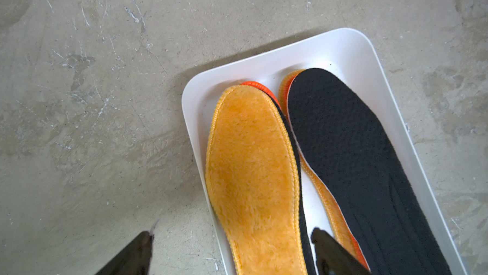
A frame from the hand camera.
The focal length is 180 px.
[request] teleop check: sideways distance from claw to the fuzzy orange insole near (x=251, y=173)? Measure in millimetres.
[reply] Right 13 mm
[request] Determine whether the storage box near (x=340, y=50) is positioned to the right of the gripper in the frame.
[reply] Yes
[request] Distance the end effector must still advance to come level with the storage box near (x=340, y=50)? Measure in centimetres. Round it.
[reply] 16 cm
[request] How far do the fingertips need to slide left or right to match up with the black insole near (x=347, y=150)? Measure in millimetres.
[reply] Right 106 mm
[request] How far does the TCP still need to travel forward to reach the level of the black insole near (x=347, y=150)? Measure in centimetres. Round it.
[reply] 9 cm
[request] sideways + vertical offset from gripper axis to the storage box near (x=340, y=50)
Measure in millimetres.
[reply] Right 114 mm, then up 77 mm
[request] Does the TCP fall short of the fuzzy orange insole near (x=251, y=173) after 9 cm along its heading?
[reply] No
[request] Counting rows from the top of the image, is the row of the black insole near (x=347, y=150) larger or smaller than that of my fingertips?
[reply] Smaller
